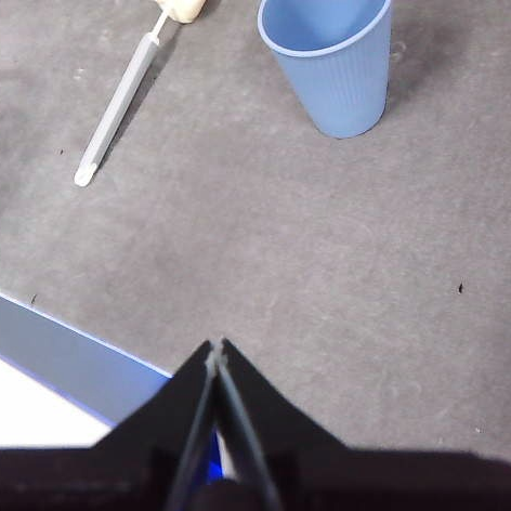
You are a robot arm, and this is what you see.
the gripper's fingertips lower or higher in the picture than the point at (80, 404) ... higher
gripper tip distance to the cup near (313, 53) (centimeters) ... 22.1
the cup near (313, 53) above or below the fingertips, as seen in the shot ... above
